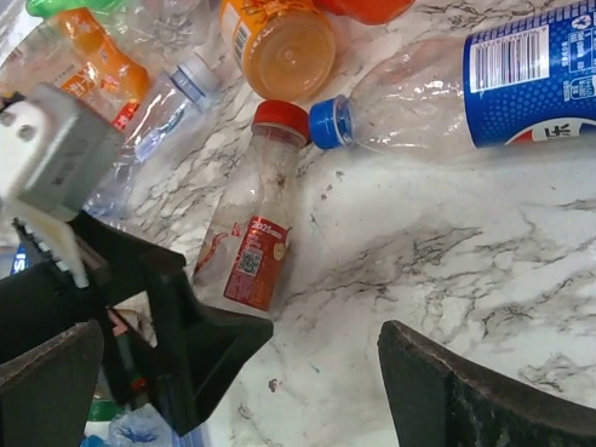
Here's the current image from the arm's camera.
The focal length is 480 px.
Suppose the orange bottle seen at <372, 0> stays put and the crushed blue-label bottle seen at <552, 74> is blown toward it. Would the crushed blue-label bottle seen at <552, 74> drift to the right in the photo?
Answer:
no
Were the orange bottle seen at <372, 0> swapped with the crushed blue-label bottle seen at <552, 74>, would the orange bottle seen at <372, 0> move toward the left side of the frame?
Answer:
no
